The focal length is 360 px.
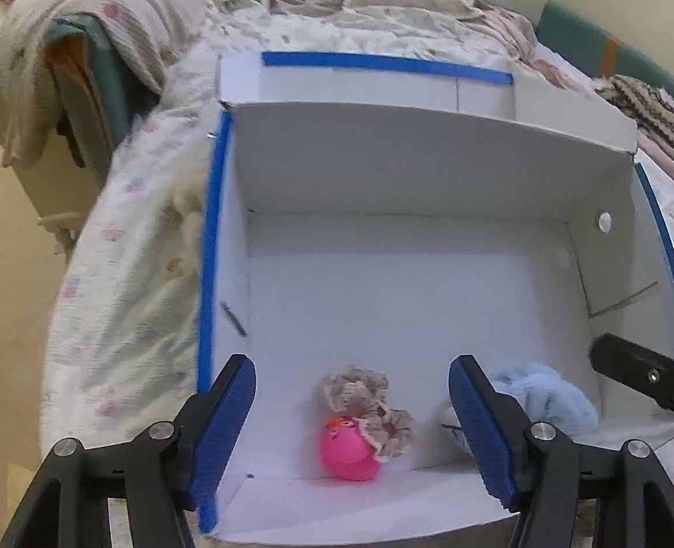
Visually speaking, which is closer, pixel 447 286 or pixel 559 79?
pixel 447 286

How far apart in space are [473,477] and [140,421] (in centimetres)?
24.5

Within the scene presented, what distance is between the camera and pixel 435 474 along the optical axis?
21.6cm

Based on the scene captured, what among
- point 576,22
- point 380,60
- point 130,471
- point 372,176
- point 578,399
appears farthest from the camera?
point 576,22

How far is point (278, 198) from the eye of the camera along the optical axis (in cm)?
28.3

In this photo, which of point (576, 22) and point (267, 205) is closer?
point (267, 205)

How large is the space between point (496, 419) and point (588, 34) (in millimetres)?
1554

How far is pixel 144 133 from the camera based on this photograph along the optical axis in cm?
40.2

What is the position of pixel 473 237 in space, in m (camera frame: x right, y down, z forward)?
(0.127, -0.034, 0.312)

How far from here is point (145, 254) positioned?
1.004 feet

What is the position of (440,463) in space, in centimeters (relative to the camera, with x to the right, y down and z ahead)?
(7.8, 14.7, 23.7)

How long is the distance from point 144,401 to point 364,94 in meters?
0.400

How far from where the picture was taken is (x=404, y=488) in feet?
0.630

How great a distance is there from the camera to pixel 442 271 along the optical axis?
0.973ft

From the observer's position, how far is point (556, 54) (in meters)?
1.028

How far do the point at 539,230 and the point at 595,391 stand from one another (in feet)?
0.576

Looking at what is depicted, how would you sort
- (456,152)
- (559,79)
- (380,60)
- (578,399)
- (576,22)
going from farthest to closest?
(576,22), (559,79), (380,60), (456,152), (578,399)

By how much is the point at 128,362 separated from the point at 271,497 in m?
0.165

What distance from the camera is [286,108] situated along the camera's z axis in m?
0.195

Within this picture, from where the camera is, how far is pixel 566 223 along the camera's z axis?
1.076ft

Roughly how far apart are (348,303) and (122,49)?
44.8cm

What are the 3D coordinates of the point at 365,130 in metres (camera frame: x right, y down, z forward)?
(0.018, -0.092, 0.215)

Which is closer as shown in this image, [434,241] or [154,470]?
[154,470]
